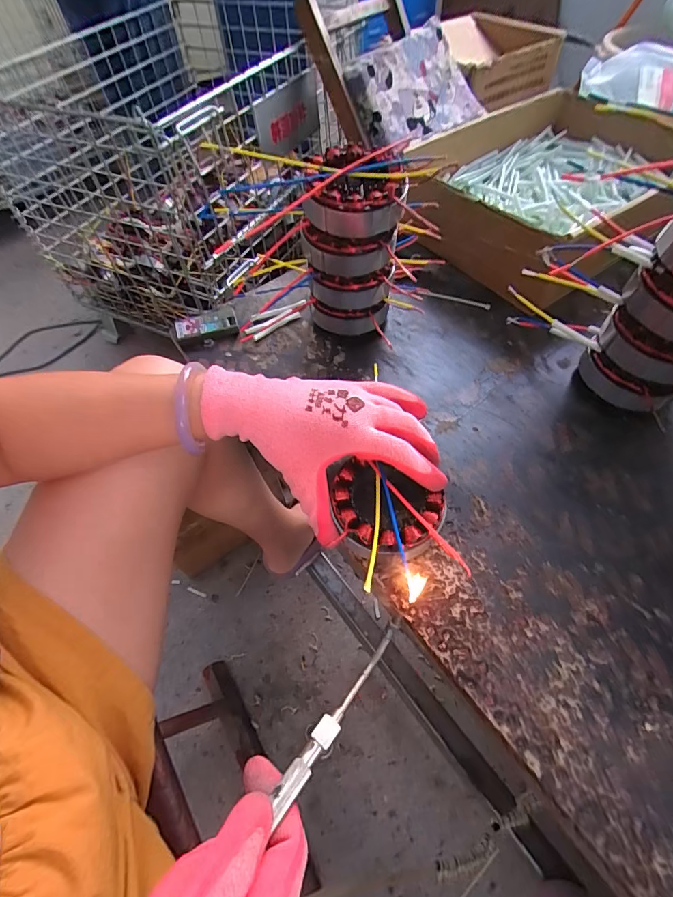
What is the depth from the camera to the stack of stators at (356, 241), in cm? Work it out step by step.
Edge pixels: (362, 150), (332, 336)
Physical size across the view ≈ 18.3 cm
Size in pixels = √((362 - 332)² + (336 - 150)²) = 188 px
Focal length ≈ 410 px
Depth = focal length × physical size / size in pixels = 410 × 18.3 / 188 = 39.9 cm
